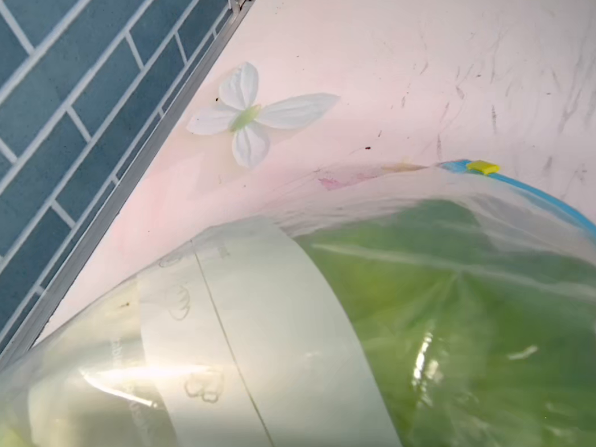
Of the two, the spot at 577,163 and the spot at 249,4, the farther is the spot at 249,4.
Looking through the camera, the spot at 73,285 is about 0.239 metres away.
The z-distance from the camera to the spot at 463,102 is 0.287 metres.
